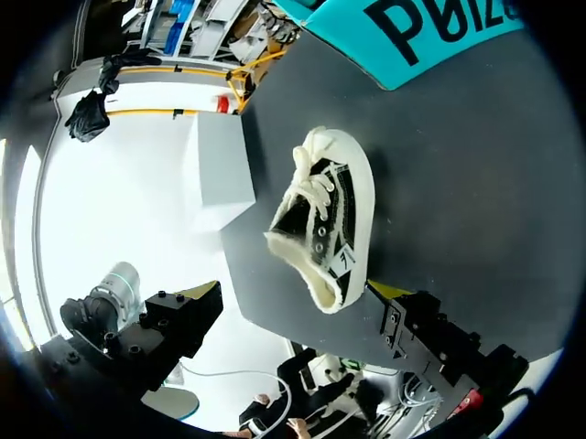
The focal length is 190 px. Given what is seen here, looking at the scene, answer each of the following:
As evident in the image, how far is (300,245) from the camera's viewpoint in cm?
19.9

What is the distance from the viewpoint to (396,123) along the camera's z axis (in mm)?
193

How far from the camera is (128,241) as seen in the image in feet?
3.65

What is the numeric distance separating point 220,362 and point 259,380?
1.422ft

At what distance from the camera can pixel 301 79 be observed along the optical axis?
30.9cm

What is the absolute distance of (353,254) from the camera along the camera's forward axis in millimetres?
230

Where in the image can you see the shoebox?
(431, 27)

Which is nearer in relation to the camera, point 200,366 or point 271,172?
point 271,172

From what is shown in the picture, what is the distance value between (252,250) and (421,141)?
49.1cm

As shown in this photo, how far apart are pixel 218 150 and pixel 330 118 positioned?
12.39 inches

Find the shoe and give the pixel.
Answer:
(326, 219)

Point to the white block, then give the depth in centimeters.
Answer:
[224,169], 45.8 centimeters

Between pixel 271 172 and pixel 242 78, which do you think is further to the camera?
pixel 242 78

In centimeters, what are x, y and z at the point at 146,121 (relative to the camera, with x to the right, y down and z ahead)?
(-147.2, -96.5, 134.0)

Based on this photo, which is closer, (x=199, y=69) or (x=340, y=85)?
(x=340, y=85)

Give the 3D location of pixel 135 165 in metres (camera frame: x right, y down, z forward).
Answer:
(-1.405, -0.455, 1.240)

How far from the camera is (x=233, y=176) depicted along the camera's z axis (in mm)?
470

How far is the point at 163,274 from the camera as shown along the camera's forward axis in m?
1.24

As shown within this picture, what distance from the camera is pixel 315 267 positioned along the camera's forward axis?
0.20 m

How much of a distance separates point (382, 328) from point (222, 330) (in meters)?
1.72
